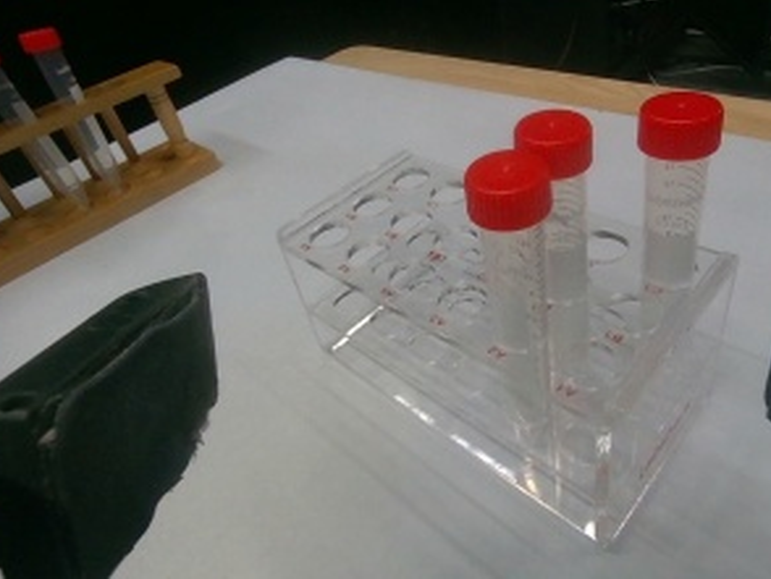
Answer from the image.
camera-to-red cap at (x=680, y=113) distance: 0.14 metres
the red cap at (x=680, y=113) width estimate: 0.02 metres
